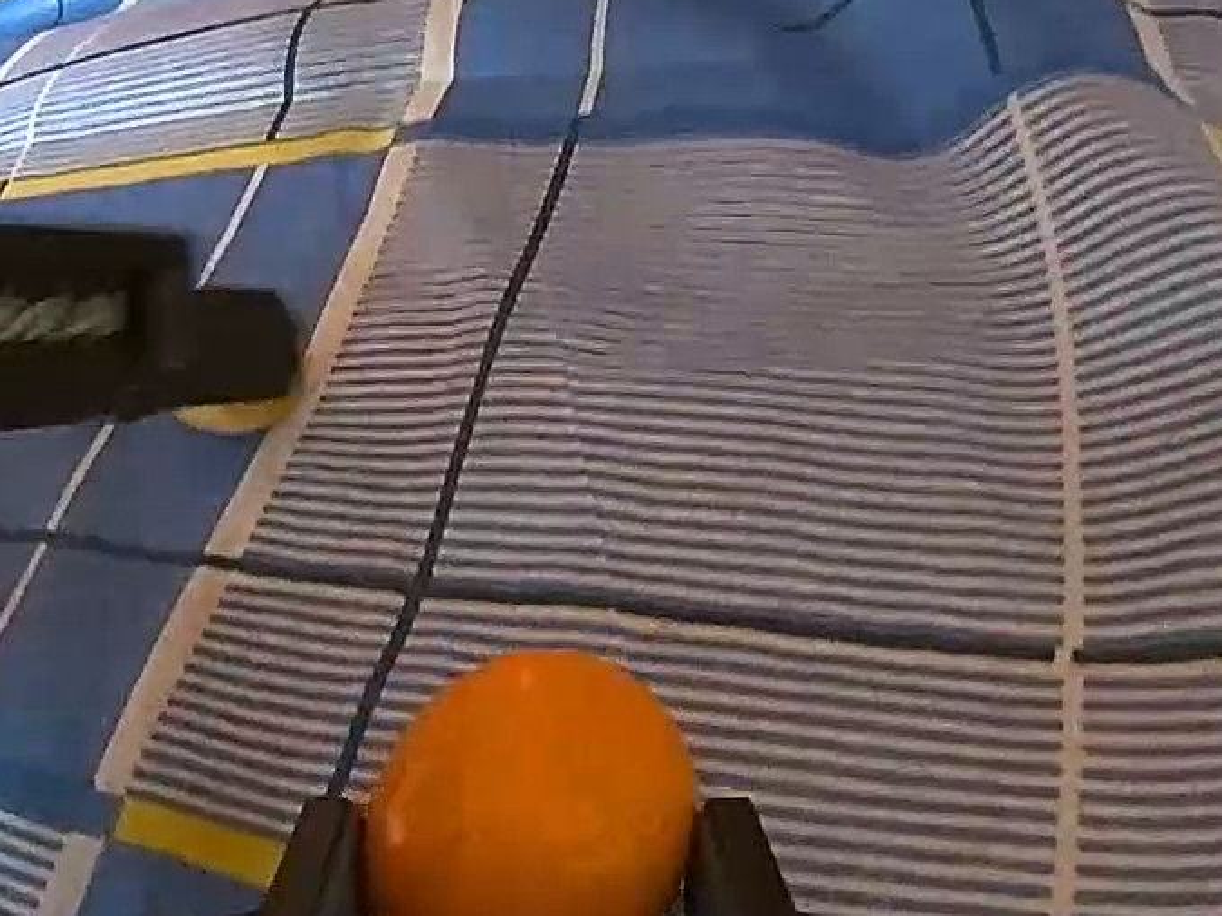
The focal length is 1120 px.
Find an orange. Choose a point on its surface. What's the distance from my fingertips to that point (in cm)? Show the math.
Where the fingertips would meet: pixel (532, 836), depth ≈ 12.9 cm
Orange: pixel (533, 806), depth ≈ 11.1 cm
Ahead = object depth − fingertip depth = 11.1 − 12.9 = -1.8 cm
Right of the fingertips ≈ 0.0 cm
Down from the fingertips ≈ -0.8 cm
Total distance = √(ahead² + right² + down²) = √((-1.8)² + 0.0² + (-0.8)²) = 2.0 cm
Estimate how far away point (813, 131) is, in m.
0.205
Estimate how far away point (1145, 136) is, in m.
0.165
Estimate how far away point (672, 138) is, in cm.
21.3
